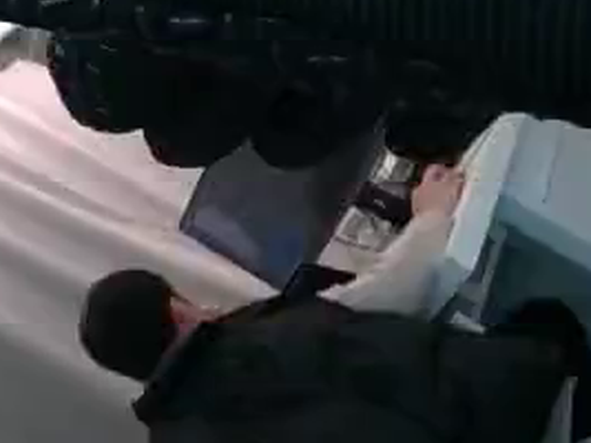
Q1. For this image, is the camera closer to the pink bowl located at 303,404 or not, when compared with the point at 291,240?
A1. not found

Q2. Tell me the distance between the point at 472,306 and the dark jacket located at 350,430. I need it in cm. Number only.
A2. 35

